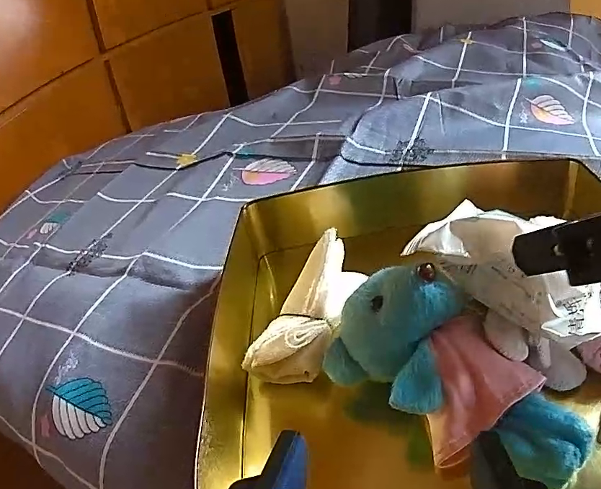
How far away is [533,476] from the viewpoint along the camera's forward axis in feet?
0.513

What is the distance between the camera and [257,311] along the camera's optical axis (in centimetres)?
32.3

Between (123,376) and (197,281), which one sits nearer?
(123,376)

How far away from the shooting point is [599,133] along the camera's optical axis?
463 mm

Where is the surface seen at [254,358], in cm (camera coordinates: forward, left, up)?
(25.6, 2.8, -6.6)

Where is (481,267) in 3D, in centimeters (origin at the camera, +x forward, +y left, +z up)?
(19.6, -8.4, -0.9)

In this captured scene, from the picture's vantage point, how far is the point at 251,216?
349 mm

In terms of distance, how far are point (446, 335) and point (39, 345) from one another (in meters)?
0.353

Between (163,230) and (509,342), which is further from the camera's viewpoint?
(163,230)

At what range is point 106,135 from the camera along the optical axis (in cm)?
87.5

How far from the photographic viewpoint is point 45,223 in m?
0.584

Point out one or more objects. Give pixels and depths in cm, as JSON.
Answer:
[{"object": "grey patterned quilt", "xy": [109, 288], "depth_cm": 39.3}, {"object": "pack", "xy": [506, 267], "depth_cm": 18.6}]

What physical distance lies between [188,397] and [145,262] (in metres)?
0.176

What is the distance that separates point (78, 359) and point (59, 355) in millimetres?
27

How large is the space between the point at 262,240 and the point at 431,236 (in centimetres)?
18.1

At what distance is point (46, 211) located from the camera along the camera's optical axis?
2.025 feet

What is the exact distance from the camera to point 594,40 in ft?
2.450

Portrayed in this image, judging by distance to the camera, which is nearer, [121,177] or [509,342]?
[509,342]
